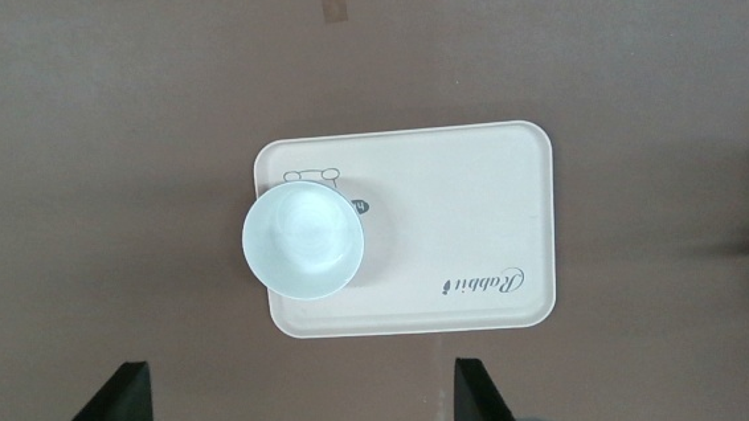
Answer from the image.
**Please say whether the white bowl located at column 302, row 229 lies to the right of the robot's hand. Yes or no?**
No.

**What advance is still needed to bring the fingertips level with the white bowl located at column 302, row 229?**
37.6 cm.

